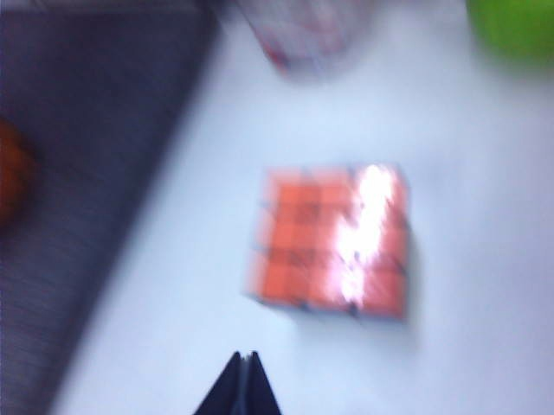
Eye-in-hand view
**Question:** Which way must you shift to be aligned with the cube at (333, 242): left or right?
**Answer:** I'm going with right.

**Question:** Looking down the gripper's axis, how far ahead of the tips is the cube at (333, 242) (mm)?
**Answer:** Approximately 61 mm.

